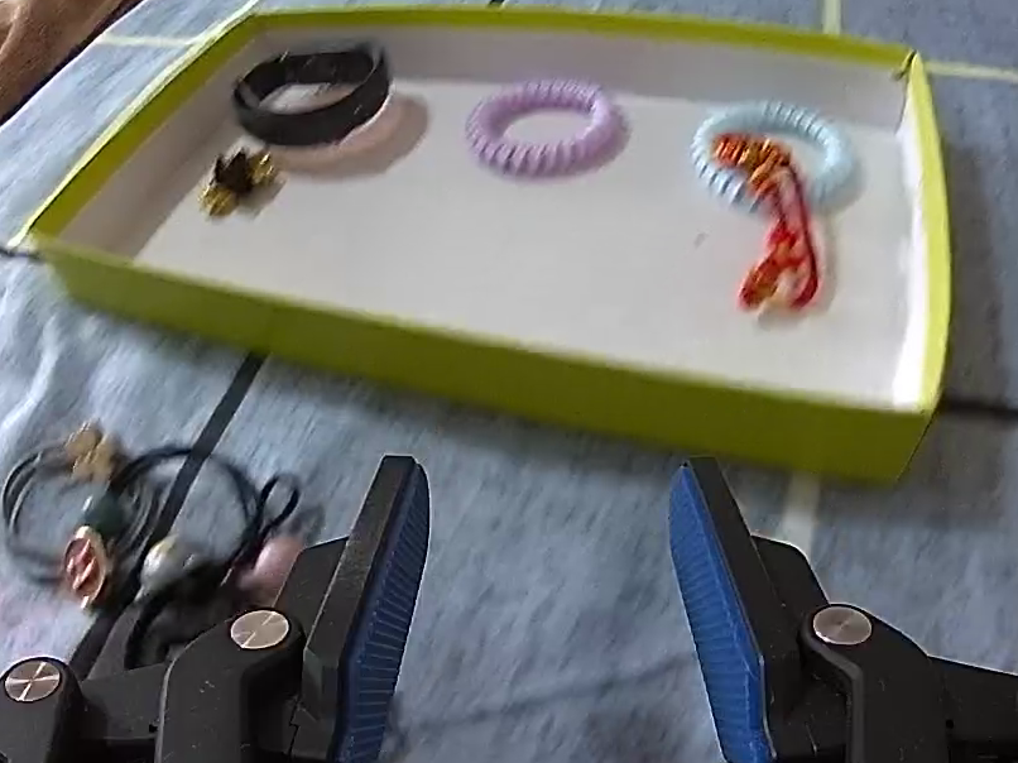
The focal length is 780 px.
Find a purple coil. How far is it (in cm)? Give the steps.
Pixel: (495, 113)
Opposite edges: (468, 138), (623, 119)
Span in the image = sqrt((623 - 468)^2 + (138 - 119)^2) = 156 px
Real span ≈ 5.3 cm
Distance = focal length * real span / span in the image = 780 * 5.3 / 156 = 26.5 cm
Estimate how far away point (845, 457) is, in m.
0.160
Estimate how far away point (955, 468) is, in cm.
16.5
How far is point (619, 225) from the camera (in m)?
0.234
